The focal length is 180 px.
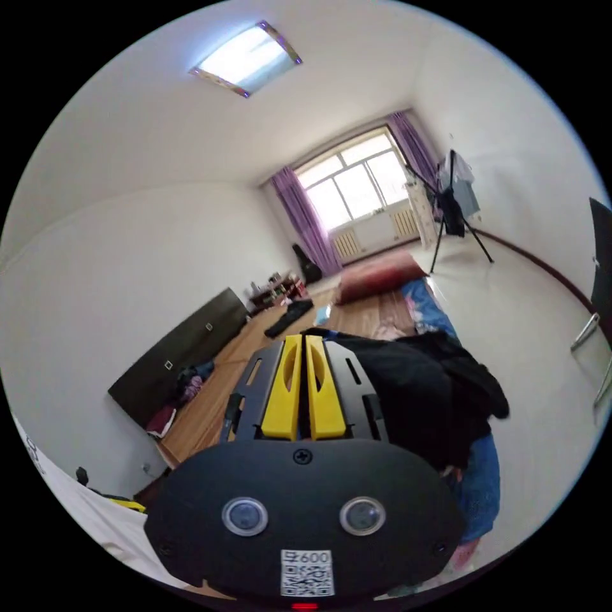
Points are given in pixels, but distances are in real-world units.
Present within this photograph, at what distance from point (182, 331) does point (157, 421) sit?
1330 mm

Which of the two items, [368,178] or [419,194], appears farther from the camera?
[368,178]

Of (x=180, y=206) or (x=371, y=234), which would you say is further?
(x=371, y=234)

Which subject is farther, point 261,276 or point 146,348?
point 261,276

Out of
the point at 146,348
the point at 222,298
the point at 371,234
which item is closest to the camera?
the point at 146,348

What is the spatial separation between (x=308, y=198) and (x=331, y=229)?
1104mm

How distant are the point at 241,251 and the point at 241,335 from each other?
2.008m

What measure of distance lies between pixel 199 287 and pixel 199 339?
0.895 metres

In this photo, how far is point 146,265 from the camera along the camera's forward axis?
2.006 meters

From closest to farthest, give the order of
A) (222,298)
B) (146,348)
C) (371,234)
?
(146,348) → (222,298) → (371,234)

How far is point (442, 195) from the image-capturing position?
1.736 meters

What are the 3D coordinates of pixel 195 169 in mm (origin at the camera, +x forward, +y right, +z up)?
(2423, -2091, 2793)

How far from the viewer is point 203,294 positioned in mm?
2785

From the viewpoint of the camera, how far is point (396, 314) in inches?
45.09

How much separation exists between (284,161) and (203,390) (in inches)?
212.68

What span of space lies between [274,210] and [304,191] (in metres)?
1.117

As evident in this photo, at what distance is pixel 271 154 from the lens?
126.49 inches

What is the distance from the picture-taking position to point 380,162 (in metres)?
3.325

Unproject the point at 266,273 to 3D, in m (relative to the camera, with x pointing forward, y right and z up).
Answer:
(4.195, -0.865, 0.960)

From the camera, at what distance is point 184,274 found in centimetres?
253.8

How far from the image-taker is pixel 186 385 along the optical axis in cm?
178.6

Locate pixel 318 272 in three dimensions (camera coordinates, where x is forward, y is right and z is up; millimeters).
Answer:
(5095, 460, 1193)

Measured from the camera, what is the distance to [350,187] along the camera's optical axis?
399.2cm
